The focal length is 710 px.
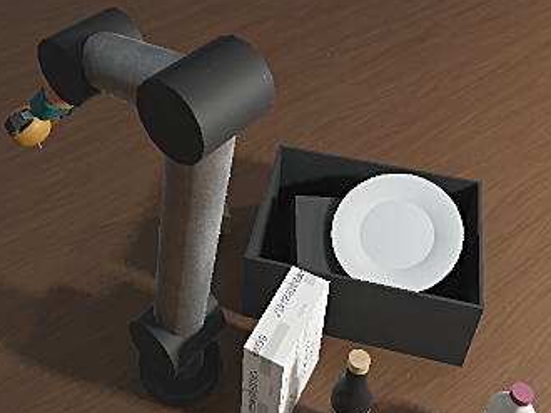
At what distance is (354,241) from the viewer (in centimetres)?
134.4

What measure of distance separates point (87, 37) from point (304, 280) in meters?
0.507

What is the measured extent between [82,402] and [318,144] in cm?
79.4

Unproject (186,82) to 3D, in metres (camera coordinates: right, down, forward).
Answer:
(-0.093, -0.129, 0.725)

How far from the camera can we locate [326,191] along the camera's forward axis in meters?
1.510

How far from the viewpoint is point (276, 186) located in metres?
1.478

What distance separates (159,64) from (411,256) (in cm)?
67.7

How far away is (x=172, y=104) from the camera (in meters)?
0.734

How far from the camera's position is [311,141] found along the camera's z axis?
1719 millimetres

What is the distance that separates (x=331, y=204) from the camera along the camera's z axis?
1.393 meters

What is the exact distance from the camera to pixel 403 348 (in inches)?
52.41

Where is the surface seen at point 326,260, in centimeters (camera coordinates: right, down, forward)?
(9.4, 9.4, 134.7)

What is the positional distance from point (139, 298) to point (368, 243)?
0.447 meters

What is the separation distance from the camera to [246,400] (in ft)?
3.847

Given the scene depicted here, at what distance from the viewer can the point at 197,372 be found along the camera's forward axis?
125.1cm

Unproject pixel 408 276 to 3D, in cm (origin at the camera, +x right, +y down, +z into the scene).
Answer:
(23.2, 11.8, 129.1)
